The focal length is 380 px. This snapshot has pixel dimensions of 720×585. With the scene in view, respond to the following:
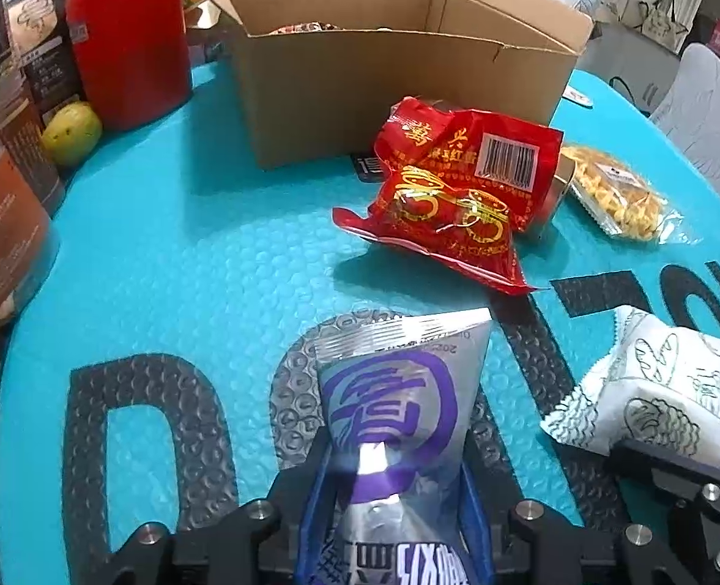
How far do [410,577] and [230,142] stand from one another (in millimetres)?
265

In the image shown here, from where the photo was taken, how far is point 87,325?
14.9 cm

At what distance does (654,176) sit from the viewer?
0.275 m

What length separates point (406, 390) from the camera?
93 millimetres

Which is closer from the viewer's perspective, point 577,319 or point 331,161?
point 577,319

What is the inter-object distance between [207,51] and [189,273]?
0.334 meters

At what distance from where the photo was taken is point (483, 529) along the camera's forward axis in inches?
2.59

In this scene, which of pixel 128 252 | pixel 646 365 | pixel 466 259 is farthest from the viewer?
pixel 128 252

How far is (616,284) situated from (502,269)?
0.279 feet

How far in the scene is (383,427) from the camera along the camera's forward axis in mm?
90

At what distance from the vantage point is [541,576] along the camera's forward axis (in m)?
0.048

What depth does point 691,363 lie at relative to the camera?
0.336 ft

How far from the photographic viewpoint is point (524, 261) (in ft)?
0.599

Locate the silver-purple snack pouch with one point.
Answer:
(392, 447)

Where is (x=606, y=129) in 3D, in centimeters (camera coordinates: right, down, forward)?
(26.1, -19.0, 31.9)

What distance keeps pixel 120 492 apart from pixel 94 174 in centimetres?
23.7

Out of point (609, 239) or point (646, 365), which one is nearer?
point (646, 365)

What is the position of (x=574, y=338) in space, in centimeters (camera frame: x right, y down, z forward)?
(10.1, 1.9, 15.5)
